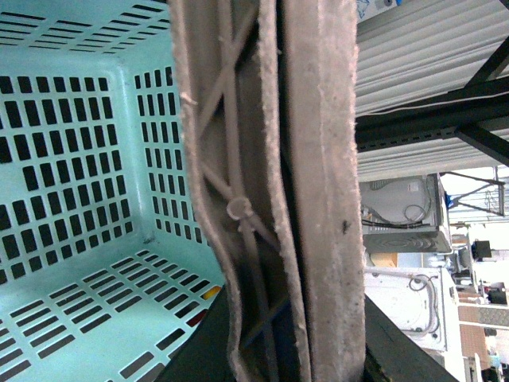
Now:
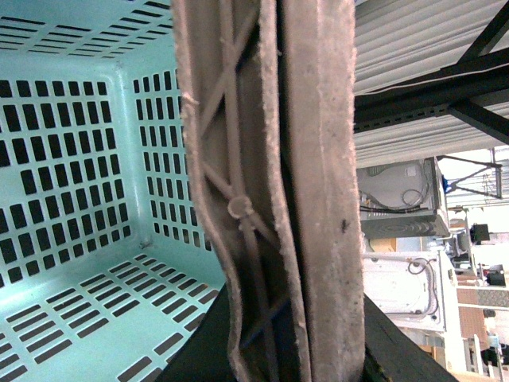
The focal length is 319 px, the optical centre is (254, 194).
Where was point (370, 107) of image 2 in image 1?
[376, 126]
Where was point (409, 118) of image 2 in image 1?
[416, 139]
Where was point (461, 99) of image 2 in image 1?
[468, 123]
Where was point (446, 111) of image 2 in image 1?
[453, 134]
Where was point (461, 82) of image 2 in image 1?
[468, 106]
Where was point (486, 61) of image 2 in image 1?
[493, 87]
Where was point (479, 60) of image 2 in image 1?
[486, 85]
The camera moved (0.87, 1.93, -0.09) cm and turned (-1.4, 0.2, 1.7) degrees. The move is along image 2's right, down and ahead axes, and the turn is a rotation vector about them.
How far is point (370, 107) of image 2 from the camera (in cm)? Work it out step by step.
Same point in image 1: (376, 126)
Lens distortion: small
With the camera's turn undone = (376, 126) rotated by (1.4, -0.2, -1.7) degrees = (373, 114)
Shift in y = 114 - 107 = 7 px, too small to triangulate
Depth by eye ≈ 75.9 cm
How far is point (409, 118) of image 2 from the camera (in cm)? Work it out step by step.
Same point in image 1: (416, 139)
Lens distortion: small
With the camera's turn undone = (416, 139) rotated by (1.4, -0.2, -1.7) degrees = (414, 126)
Shift in y = 126 - 118 = 8 px, too small to triangulate
Depth by eye ≈ 72.7 cm
